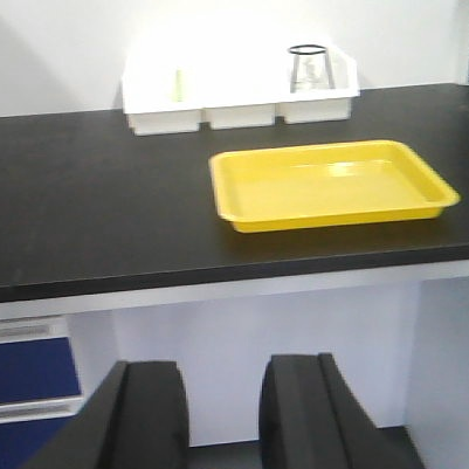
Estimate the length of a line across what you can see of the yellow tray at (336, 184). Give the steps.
Real size: about 32.9 cm
Edge pixels: (214, 194), (437, 176)
Size in pixels = sqrt((437 - 214)^2 + (194 - 176)^2) = 224 px
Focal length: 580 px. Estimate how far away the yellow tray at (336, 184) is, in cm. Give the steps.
Depth = focal length * real size / size in pixels = 580 * 32.9 / 224 = 85.2 cm
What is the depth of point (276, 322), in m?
1.225
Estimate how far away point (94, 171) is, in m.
1.015
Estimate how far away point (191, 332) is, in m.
1.220
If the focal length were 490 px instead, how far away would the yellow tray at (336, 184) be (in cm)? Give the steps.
Depth = focal length * real size / size in pixels = 490 * 32.9 / 224 = 72.0 cm
